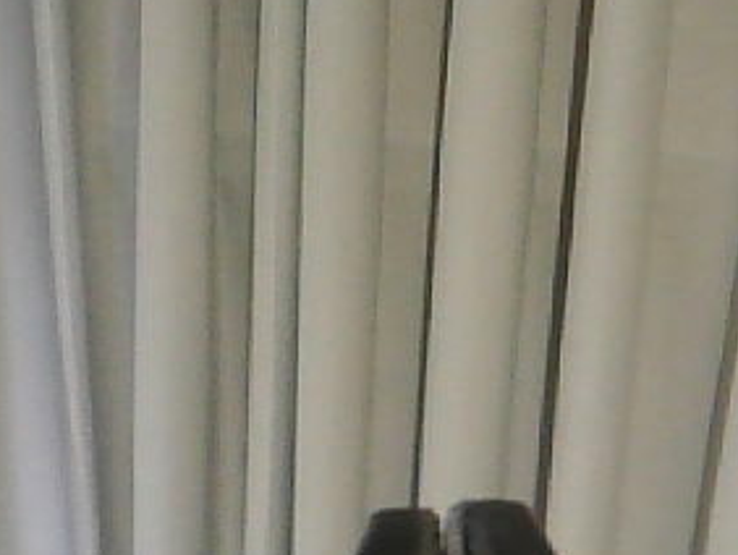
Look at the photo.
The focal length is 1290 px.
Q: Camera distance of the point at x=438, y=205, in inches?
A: 40.3 in
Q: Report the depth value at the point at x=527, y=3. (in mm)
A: 945 mm
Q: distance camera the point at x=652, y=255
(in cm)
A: 103.6 cm
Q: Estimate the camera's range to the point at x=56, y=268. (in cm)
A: 105.6 cm
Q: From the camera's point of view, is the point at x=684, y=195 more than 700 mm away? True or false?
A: True
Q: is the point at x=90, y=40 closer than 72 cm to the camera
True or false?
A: False
